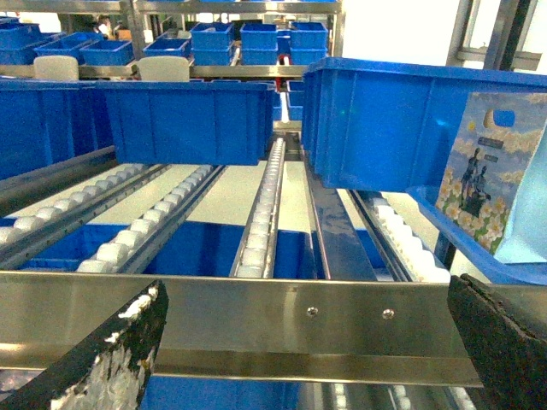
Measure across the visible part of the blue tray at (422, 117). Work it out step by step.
True span ≈ 15.6 cm
Endpoints: (417, 184), (427, 65)
Span in the image = √((427 - 417)² + (184 - 65)²) = 119 px
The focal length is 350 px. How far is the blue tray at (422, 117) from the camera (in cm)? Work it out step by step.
Depth = focal length · true span / span in the image = 350 · 15.6 / 119 = 45.9 cm
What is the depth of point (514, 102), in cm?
31.1
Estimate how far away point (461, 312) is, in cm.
9.9
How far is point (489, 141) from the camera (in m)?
0.340
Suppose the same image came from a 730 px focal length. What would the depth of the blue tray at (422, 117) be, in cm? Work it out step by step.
Depth = focal length · true span / span in the image = 730 · 15.6 / 119 = 95.7 cm
